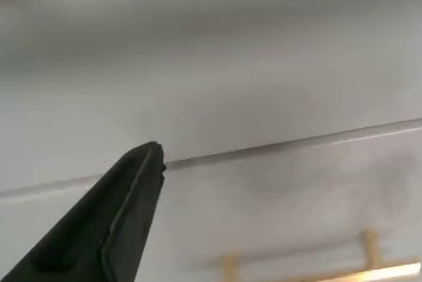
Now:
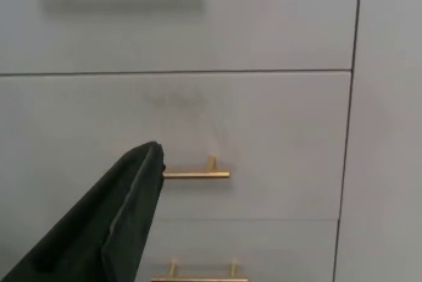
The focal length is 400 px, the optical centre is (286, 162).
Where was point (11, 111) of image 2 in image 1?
hidden
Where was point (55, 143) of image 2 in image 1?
hidden
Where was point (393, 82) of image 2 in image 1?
out of view
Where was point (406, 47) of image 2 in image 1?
out of view
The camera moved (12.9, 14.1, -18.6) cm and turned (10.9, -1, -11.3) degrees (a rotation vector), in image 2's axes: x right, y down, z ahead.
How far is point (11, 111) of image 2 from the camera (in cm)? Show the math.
Same point in image 1: hidden, so can't triangulate
Depth ≈ 43.6 cm
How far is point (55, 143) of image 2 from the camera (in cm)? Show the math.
Same point in image 1: hidden, so can't triangulate
Depth ≈ 47.0 cm
